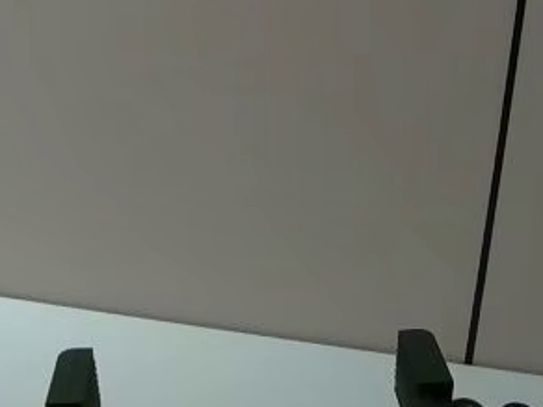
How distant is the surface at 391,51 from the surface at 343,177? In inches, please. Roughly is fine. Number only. 3
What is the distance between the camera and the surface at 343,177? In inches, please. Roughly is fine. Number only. 16
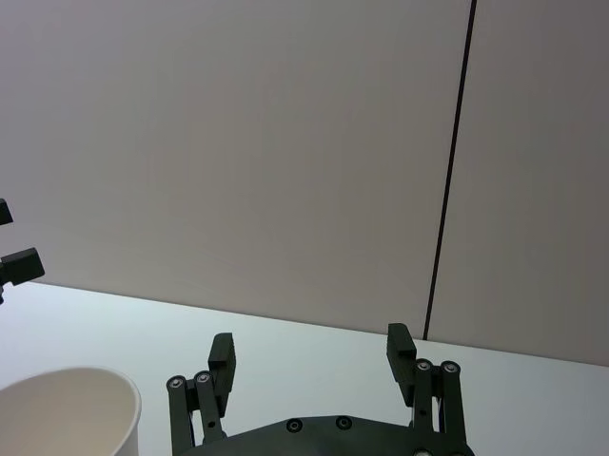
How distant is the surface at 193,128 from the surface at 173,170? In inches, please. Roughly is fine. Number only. 2
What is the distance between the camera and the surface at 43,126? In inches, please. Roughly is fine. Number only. 18
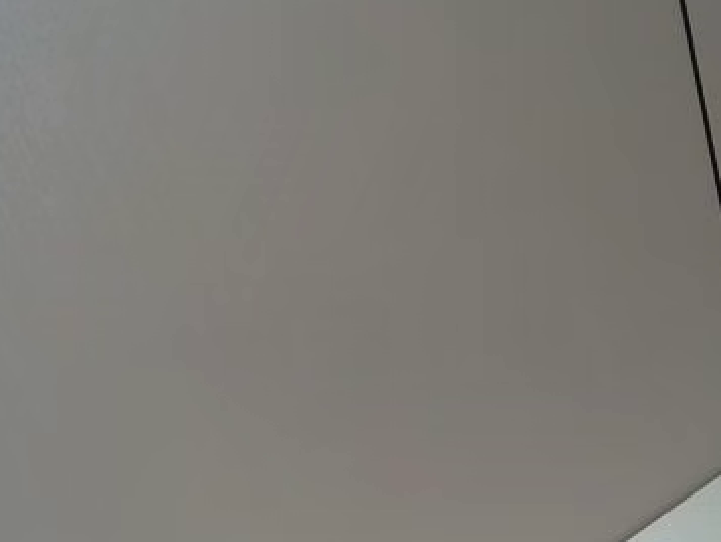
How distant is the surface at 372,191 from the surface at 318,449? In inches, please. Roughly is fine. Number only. 5
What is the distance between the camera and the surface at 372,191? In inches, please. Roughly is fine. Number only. 14
